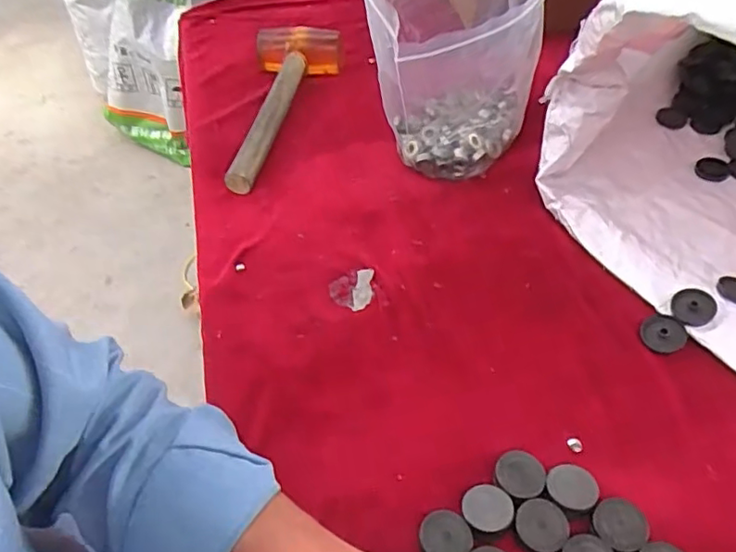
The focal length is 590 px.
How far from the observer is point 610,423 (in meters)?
0.440

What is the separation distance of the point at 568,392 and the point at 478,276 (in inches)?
5.21

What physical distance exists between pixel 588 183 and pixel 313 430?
0.380 m

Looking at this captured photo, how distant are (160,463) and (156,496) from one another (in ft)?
0.058

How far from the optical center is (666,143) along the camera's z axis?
0.668 metres

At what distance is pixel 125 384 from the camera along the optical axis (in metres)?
0.362

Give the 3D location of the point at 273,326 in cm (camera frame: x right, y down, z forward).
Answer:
(-8.2, 4.4, 51.4)

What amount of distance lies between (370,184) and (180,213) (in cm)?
123.8

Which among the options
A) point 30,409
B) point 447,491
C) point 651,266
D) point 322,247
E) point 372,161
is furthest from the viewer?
point 372,161

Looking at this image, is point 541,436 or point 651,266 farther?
point 651,266

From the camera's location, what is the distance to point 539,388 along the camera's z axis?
17.87 inches

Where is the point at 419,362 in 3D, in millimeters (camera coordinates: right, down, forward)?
(42, 70, 479)

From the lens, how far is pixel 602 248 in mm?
542

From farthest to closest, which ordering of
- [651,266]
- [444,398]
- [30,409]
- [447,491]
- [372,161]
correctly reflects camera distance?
[372,161] > [651,266] > [444,398] > [447,491] > [30,409]

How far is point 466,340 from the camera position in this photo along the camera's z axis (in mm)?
487

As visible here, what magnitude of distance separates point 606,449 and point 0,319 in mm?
400

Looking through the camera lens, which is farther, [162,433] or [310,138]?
[310,138]

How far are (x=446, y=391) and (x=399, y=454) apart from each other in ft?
0.213

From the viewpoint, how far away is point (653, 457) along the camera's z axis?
426 mm

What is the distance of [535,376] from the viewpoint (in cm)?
45.9

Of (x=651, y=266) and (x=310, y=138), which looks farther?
(x=310, y=138)

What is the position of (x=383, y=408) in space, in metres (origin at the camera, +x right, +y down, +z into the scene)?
(0.012, 0.102, 0.454)

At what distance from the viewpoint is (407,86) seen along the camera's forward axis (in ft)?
1.761
